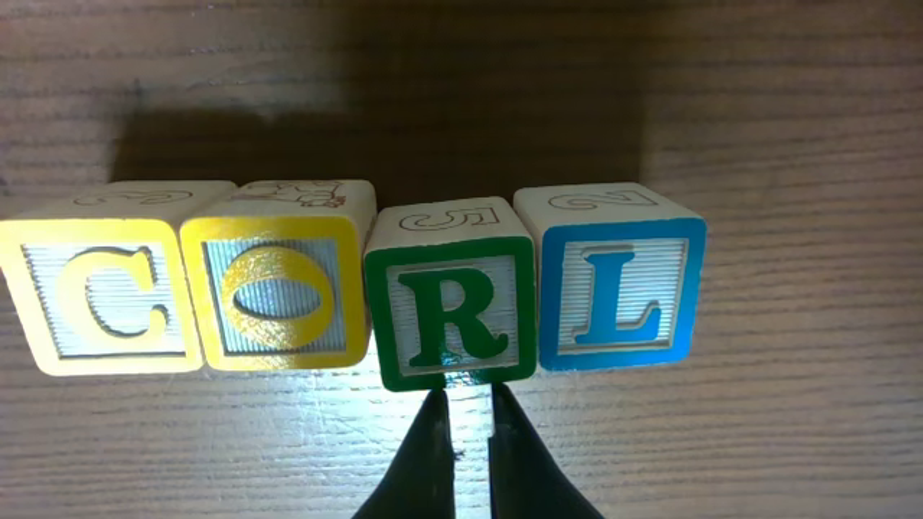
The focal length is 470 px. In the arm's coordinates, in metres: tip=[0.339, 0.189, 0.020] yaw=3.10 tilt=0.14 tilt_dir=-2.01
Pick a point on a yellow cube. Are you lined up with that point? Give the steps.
Yellow cube: pixel (274, 242)
Where the gripper would land: (450, 356)
Offset right in the image ≈ -0.031 m
Offset up in the image ≈ 0.041 m
Image right, in the arm's axes = (cos(yaw), sin(yaw)) = (cos(3.10), sin(3.10)) = (-0.999, 0.042)
Image up, in the arm's axes = (-sin(yaw), cos(yaw)) = (-0.042, -0.999)
Move = offset right * image right + offset up * image up = -0.031 * (-0.999, 0.042) + 0.041 * (-0.042, -0.999) = (0.029, -0.042) m
Target = tip + move = (0.339, 0.189) + (0.029, -0.042) = (0.368, 0.147) m
Length of the move = sqrt(0.029^2 + (-0.042)^2) = 0.051 m
Lined up (within 0.02 m)? 0.051 >= 0.02, so no
